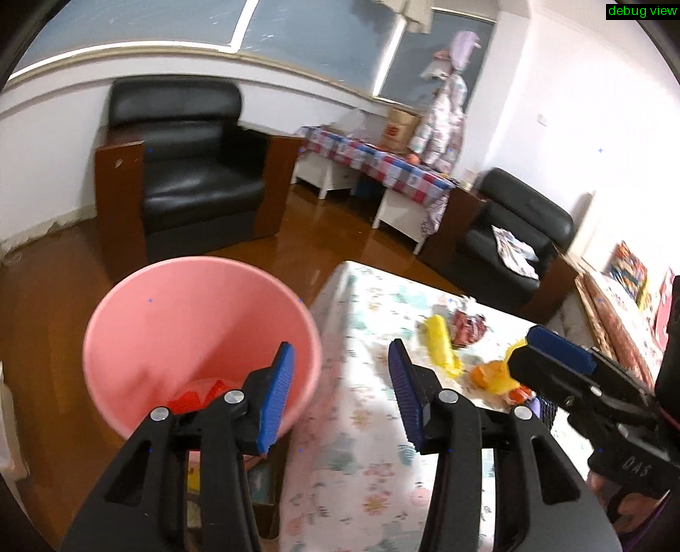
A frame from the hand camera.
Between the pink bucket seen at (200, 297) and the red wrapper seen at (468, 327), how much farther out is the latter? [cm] approximately 5.0 cm
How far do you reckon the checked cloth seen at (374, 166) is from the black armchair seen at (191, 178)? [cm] approximately 118.3 cm
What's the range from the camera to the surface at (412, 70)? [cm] approximately 183.8 cm
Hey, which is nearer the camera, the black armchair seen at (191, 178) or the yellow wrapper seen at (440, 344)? the yellow wrapper
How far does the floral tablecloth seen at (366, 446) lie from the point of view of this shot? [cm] approximately 20.3 cm
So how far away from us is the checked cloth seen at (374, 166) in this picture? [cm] approximately 164.5 cm
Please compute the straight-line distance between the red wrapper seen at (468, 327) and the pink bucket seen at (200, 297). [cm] approximately 36.7 cm
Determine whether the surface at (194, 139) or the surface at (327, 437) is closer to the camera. the surface at (327, 437)
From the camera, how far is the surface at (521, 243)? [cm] approximately 143.1 cm
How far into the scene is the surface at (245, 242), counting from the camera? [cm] approximately 125.0 cm
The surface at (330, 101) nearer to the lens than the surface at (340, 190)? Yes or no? yes
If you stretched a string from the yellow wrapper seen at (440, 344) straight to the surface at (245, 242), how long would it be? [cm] approximately 115.3 cm
